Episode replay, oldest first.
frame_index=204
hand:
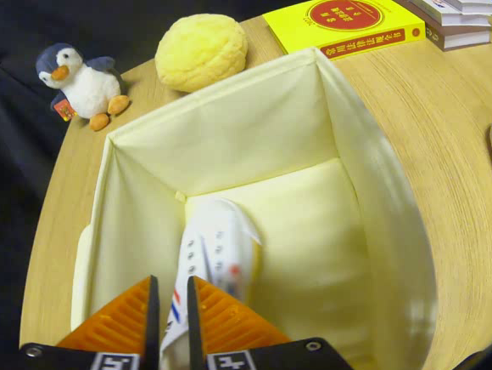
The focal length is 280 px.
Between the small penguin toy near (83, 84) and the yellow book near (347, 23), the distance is 510 millimetres.
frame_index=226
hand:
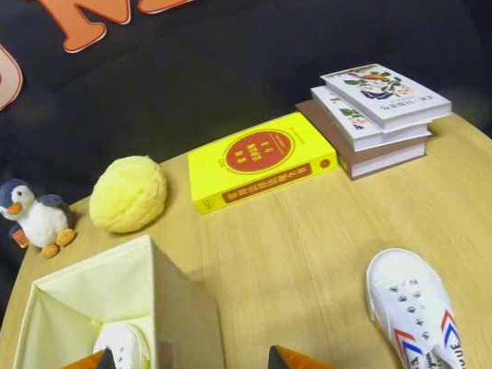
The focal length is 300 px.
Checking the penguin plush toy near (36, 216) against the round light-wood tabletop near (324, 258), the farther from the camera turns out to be the penguin plush toy.
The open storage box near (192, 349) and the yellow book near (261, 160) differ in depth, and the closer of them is the open storage box.
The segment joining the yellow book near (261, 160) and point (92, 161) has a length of 545 millimetres.
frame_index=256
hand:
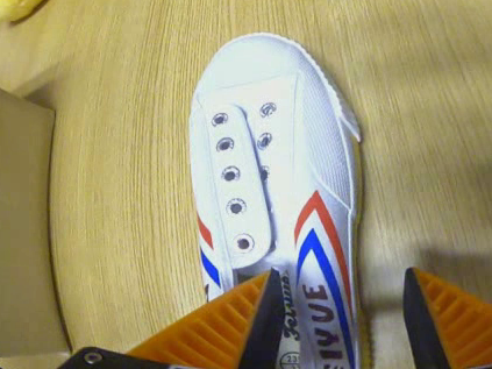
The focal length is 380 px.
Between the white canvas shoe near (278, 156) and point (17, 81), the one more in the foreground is the white canvas shoe near (278, 156).
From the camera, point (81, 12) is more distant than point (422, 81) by 189 millimetres.
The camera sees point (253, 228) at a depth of 170 millimetres.
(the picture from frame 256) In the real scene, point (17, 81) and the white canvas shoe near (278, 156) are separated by 411 millimetres, point to point.
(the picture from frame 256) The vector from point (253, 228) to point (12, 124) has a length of 250 millimetres.
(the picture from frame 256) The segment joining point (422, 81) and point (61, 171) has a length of 301 millimetres.
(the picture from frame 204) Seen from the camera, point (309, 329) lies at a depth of 221 millimetres.
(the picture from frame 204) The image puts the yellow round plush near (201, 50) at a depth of 363 millimetres.
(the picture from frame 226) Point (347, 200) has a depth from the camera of 451 millimetres.
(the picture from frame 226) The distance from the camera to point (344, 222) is 418 millimetres.
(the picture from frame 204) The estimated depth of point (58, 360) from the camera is 53 millimetres.
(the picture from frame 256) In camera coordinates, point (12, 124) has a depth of 285 millimetres.
